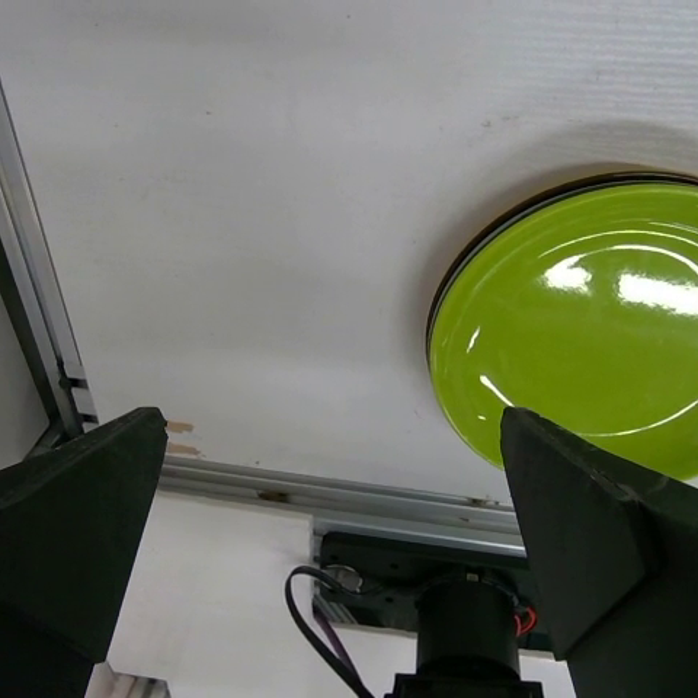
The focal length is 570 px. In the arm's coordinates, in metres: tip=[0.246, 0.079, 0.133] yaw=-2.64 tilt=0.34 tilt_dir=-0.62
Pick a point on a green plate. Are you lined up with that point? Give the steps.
Green plate: pixel (639, 313)
Going straight down, the gripper lands at: (379, 243)
Error right in the picture ≈ 0.113 m
Error up in the picture ≈ -0.023 m
Picture right, in the arm's axes = (cos(yaw), sin(yaw)) = (cos(-2.64), sin(-2.64)) = (-0.877, -0.481)
Picture up, in the arm's axes = (-sin(yaw), cos(yaw)) = (0.481, -0.877)
Move = error right × picture right + error up × picture up = 0.113 × (-0.877, -0.481) + (-0.023) × (0.481, -0.877) = (-0.110, -0.034) m
Goal = tip + move = (0.246, 0.079) + (-0.110, -0.034) = (0.136, 0.045) m
Distance to move = √((-0.110)² + (-0.034)²) = 0.115 m
Lined up (within 0.02 m)? 0.115 ≥ 0.02, so no
